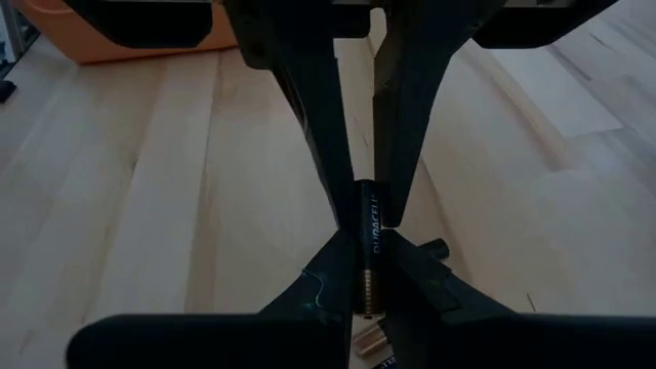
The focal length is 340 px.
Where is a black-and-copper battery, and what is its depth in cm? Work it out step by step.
Pixel: (367, 306)
Opposite edges: (368, 180), (368, 317)
Size in pixels = 317 - 180 = 137 px
True size: about 4.1 cm
Distance = focal length * true size / size in pixels = 340 * 4.1 / 137 = 10.2 cm
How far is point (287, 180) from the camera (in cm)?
20.4
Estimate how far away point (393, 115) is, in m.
0.10
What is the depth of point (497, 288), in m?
0.15
